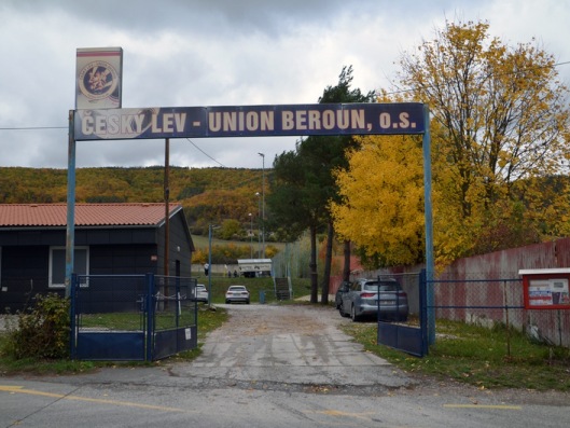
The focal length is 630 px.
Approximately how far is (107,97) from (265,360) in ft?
22.8

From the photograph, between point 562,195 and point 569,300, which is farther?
point 562,195

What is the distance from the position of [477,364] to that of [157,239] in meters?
16.7

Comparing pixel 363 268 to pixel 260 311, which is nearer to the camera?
pixel 260 311

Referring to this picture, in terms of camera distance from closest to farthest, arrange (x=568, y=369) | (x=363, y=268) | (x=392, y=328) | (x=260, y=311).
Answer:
1. (x=568, y=369)
2. (x=392, y=328)
3. (x=260, y=311)
4. (x=363, y=268)

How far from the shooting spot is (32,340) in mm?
12462

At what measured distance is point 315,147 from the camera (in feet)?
127

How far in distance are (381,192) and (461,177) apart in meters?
3.19

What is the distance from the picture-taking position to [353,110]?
1433cm

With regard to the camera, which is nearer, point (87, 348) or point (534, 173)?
point (87, 348)

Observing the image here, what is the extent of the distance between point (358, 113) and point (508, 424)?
8.15 m

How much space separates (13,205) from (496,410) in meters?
26.1

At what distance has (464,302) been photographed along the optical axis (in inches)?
848

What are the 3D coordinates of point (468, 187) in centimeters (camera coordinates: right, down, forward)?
(686, -101, 2363)

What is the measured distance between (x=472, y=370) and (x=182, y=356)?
19.6 ft

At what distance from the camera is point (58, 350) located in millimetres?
12403

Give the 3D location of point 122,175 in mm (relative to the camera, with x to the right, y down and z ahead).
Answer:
(-15118, -3604, 58322)

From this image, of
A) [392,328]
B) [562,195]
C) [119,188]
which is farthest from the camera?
[119,188]

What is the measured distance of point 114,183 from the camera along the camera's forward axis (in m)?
53.9

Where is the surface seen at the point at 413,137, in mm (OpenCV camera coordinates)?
(5225, -3119, 25682)

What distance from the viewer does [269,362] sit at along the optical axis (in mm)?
12967

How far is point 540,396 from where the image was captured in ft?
31.9

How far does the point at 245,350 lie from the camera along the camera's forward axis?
1486 cm
